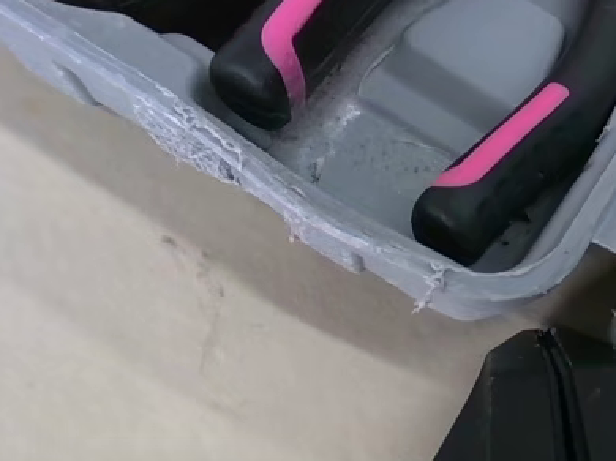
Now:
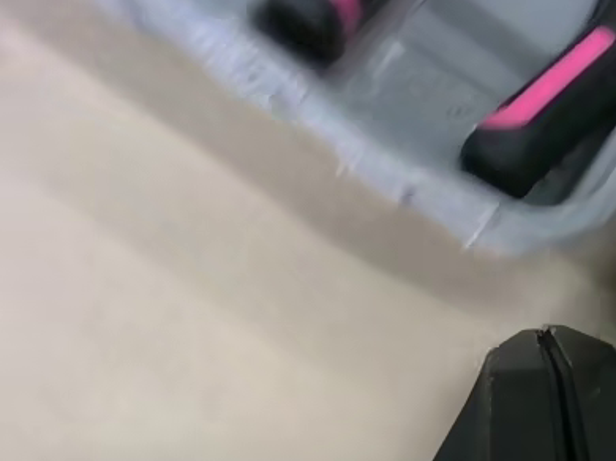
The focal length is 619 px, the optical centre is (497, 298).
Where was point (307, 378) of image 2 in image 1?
[258, 455]
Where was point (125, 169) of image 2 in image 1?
[75, 243]
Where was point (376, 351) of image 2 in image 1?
[332, 423]
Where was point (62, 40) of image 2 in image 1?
[16, 116]
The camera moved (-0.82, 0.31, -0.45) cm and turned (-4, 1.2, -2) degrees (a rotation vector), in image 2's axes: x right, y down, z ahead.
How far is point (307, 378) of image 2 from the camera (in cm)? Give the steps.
Match in image 1: (258, 455)
Lens distortion: small
With the camera's turn undone = (258, 455) rotated by (4, -1.2, 2) degrees = (242, 402)
Shift in x = 242 - 307 = -65 px
Pixels from centre = 242 - 497 = -255 px
Depth = (focal length * move right - pixels from centre * move ahead) / shift = (619 * (-0.82) - (-255) * (-0.45)) / (-65) = (-507.58 - 114.75) / (-65) = -622.33 / (-65) = 9.6 cm
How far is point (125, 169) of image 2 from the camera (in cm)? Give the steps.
Match in image 1: (75, 243)
Lens distortion: small
With the camera's turn undone = (75, 243) rotated by (4, -1.2, 2) degrees = (55, 183)
Shift in x = 55 - 125 = -70 px
Pixels from centre = 55 - 497 = -442 px
Depth = (focal length * move right - pixels from centre * move ahead) / shift = (619 * (-0.82) - (-442) * (-0.45)) / (-70) = (-507.58 - 198.9) / (-70) = -706.48 / (-70) = 10.1 cm
